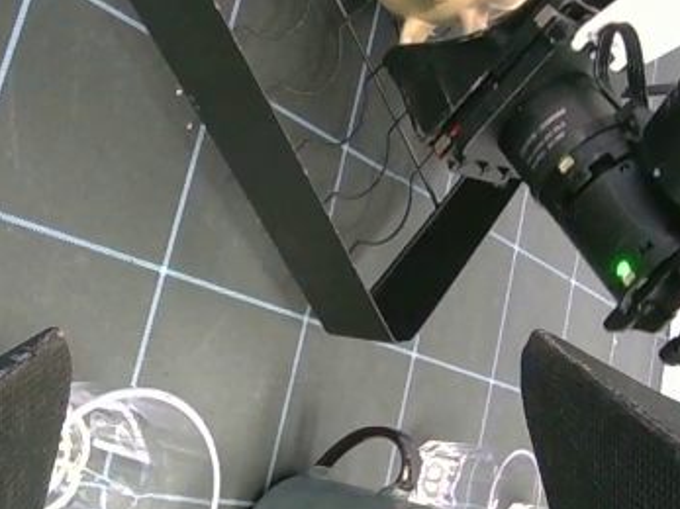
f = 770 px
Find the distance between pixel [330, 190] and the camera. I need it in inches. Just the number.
18.3
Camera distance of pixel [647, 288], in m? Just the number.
0.329
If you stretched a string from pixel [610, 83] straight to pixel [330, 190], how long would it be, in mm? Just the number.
168
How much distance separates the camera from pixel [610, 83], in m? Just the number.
0.382
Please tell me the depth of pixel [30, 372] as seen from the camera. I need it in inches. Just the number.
4.7
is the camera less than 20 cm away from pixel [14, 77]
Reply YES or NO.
NO
